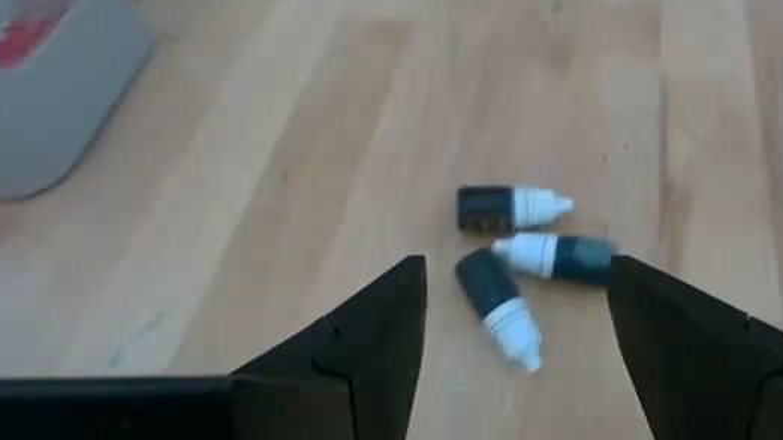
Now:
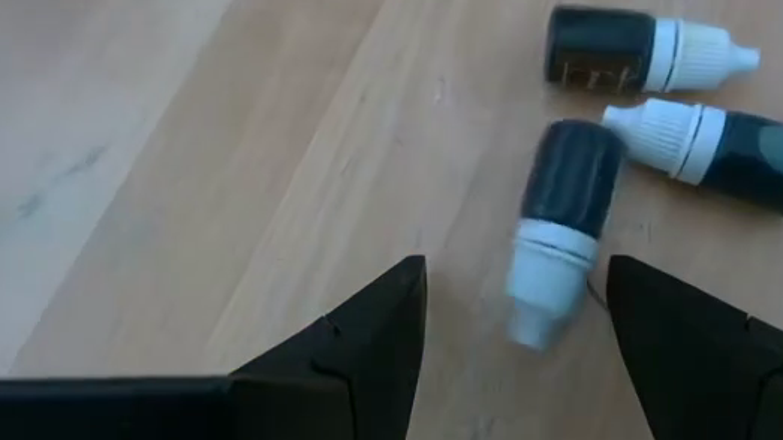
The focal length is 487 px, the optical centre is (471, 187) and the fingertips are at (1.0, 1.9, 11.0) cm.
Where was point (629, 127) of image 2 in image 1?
[508, 251]
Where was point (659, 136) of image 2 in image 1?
[525, 254]
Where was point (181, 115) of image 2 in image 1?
[221, 282]
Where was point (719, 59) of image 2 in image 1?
[550, 206]
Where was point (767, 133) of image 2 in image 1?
[578, 244]
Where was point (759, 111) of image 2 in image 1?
[578, 231]
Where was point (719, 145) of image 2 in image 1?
[555, 254]
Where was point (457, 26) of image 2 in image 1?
[401, 203]
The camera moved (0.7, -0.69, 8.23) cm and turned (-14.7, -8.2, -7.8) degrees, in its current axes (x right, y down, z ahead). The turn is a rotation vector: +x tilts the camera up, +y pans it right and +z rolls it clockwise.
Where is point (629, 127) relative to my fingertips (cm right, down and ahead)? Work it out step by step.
Same point in image 1: (508, 251)
Lens distortion: small
Corrected for the turn = (508, 251) rotated by (14.7, 8.2, 7.8) degrees = (579, 135)
Parallax in x = 579 - 629 = -50 px
Pixels from centre = 579 - 471 = 108 px
Depth = (focal length * move right - pixels from centre * move ahead) / parallax = (487 * 0.7 - 108 * 8.23) / (-50) = (340.9 - 888.84) / (-50) = -547.94 / (-50) = 11.0 cm
Right of the camera = (x - centre x) * depth / focal length = (629 - 471) * 11.0 / 487 = 3.6 cm
Down from the camera = (y - centre y) * depth / focal length = (127 - 187) * 11.0 / 487 = -1.4 cm
From the fingertips = (right, down, depth) - fingertips = (3.6, -1.4, 11.0) - (1.0, 1.9, 11.0) = (2.6, -3.3, 0.0) cm
Would closing now pinch that exact spot? no
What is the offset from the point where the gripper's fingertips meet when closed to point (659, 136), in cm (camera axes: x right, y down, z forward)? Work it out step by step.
Same point in image 1: (525, 254)
Lens distortion: small
Corrected for the turn = (525, 254) rotated by (14.7, 8.2, 7.8) degrees = (596, 140)
Parallax in x = 596 - 659 = -63 px
Pixels from centre = 596 - 471 = 125 px
Depth = (focal length * move right - pixels from centre * move ahead) / parallax = (487 * 0.7 - 125 * 8.23) / (-63) = (340.9 - 1028.75) / (-63) = -687.85 / (-63) = 10.9 cm
Right of the camera = (x - centre x) * depth / focal length = (659 - 471) * 10.9 / 487 = 4.2 cm
Down from the camera = (y - centre y) * depth / focal length = (136 - 187) * 10.9 / 487 = -1.1 cm
From the fingertips = (right, down, depth) - fingertips = (4.2, -1.1, 10.9) - (1.0, 1.9, 11.0) = (3.2, -3.0, -0.1) cm
Would closing now pinch that exact spot? no
